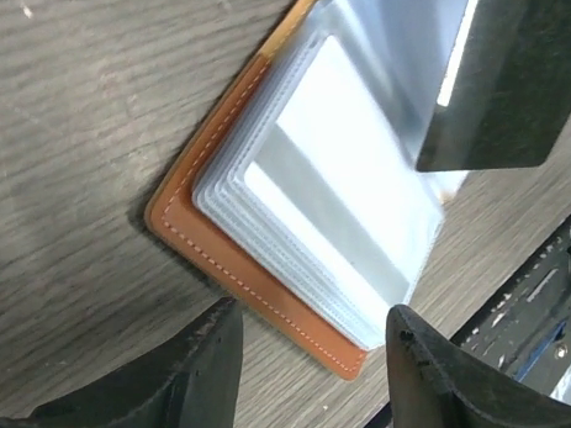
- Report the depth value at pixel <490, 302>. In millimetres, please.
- 274 millimetres.
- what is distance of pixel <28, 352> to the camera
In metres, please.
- 0.12 metres.
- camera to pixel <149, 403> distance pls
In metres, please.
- 0.08 metres.
